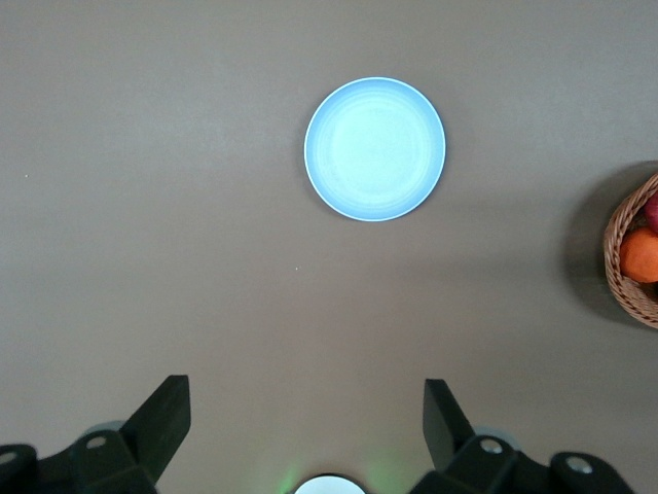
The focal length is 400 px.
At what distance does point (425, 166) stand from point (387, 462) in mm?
516

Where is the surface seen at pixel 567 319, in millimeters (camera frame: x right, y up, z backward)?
(372, -108, -627)

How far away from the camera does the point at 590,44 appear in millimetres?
537

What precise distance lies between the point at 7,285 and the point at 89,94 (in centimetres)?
35.8

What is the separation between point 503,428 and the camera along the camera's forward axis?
2.217 feet

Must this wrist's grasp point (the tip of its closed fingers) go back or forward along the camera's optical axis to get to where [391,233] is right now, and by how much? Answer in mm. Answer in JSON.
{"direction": "forward", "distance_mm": 448}

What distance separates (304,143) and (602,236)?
466 millimetres

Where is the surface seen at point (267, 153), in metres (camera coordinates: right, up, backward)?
(-0.096, 0.146, -0.597)

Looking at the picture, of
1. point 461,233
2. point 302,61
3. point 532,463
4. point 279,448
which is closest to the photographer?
point 532,463

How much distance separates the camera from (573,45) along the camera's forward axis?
53.9cm

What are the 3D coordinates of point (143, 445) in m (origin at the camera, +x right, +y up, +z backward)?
(-0.055, -0.057, -0.115)

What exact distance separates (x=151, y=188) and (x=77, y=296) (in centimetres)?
23.5

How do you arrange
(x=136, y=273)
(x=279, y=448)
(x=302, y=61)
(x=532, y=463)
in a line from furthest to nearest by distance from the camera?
(x=279, y=448) > (x=136, y=273) > (x=302, y=61) > (x=532, y=463)

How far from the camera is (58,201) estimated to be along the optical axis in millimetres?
632

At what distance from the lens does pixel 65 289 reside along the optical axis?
0.667 metres

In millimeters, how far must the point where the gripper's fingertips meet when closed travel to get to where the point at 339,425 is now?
583

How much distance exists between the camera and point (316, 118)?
56.3 centimetres

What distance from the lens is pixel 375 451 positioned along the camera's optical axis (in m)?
0.702

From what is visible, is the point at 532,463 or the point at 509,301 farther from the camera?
the point at 509,301

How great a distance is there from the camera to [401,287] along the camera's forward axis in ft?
2.070

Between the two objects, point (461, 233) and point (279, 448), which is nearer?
point (461, 233)

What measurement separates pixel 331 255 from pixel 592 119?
0.422m

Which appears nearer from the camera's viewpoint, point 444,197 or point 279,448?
point 444,197

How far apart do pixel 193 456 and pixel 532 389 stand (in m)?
0.609

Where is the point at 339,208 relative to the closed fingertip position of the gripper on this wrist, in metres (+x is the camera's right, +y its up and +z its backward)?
(0.021, 0.125, -0.423)

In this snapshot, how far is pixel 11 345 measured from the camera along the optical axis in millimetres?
697

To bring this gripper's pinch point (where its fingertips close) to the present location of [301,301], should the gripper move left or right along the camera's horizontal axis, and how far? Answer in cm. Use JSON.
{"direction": "left", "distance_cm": 3.9}
